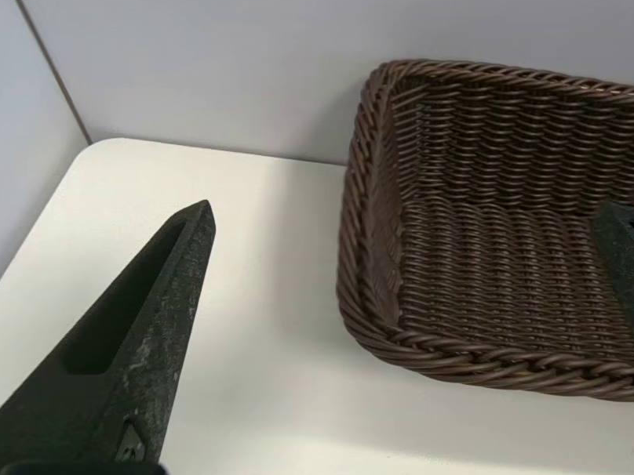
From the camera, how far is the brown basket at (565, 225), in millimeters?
354 mm
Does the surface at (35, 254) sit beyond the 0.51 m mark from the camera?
no
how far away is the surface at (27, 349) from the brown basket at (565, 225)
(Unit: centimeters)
36.3 cm
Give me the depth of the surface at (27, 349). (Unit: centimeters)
31.7 cm
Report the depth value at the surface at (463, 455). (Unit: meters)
0.278 m
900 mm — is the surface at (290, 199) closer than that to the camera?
yes
